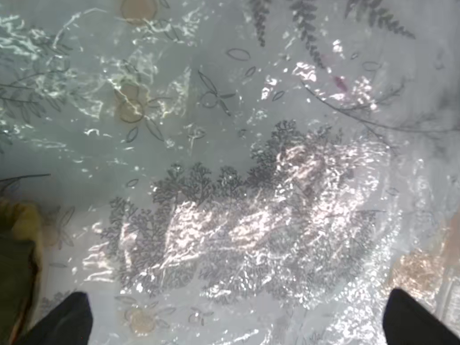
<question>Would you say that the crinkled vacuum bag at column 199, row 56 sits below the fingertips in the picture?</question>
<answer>No.</answer>
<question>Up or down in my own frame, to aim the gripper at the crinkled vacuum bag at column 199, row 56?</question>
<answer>It's up.</answer>
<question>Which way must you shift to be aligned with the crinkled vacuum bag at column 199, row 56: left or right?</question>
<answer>Confirmed: left.</answer>
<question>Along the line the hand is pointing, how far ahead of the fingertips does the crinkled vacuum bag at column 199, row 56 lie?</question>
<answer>That'd be 5.7 centimetres.</answer>
